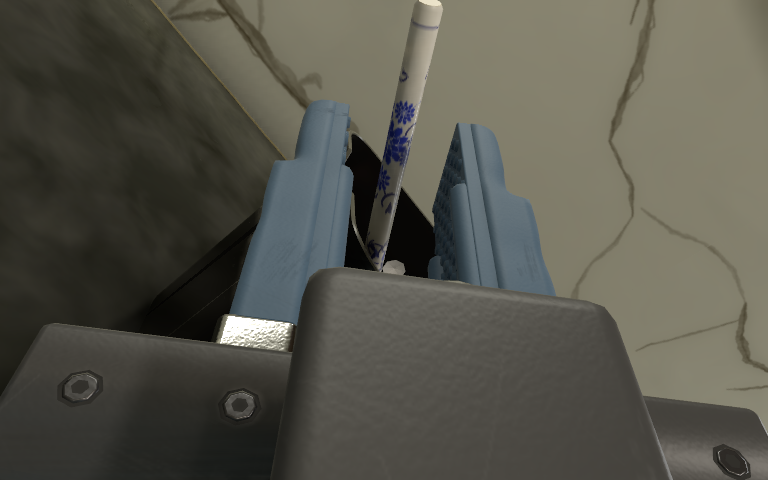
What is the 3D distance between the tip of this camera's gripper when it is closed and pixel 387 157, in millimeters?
7

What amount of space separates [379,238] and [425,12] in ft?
0.227

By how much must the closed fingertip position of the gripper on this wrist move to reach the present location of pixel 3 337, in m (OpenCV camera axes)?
(-0.140, 0.057, 0.055)

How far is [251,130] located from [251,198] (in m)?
0.115

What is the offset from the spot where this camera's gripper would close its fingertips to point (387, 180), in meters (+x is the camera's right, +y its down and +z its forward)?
(-0.002, 0.005, 0.011)

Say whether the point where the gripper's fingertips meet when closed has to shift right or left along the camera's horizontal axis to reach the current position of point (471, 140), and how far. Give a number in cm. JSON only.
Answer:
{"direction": "right", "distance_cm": 1.9}

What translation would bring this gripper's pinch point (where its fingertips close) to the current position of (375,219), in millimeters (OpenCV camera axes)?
(-5, 16, 21)

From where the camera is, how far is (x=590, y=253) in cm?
64.2

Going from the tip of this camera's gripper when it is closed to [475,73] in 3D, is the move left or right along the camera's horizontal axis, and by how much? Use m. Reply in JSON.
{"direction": "right", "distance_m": 0.084}

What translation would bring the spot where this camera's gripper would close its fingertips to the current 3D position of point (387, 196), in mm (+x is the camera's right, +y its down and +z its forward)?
(-2, 9, 14)

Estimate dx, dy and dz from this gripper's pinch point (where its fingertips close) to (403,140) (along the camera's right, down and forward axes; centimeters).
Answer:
(0.3, -0.5, 0.2)

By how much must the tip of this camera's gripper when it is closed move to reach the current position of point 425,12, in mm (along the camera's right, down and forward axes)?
(7, -31, -19)

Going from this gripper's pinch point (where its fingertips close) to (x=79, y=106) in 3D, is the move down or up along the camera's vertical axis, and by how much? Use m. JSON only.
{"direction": "up", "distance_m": 0.054}

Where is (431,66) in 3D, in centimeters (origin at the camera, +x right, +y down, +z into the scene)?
(4.5, -16.4, 55.4)

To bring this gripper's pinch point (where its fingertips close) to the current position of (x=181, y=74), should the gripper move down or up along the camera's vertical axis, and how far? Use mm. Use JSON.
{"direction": "up", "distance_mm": 116}

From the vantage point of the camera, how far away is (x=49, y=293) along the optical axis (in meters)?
0.241

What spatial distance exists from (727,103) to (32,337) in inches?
23.97

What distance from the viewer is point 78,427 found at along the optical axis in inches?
2.47

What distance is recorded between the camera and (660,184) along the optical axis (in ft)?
1.996

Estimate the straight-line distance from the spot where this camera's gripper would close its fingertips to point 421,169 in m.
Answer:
0.445
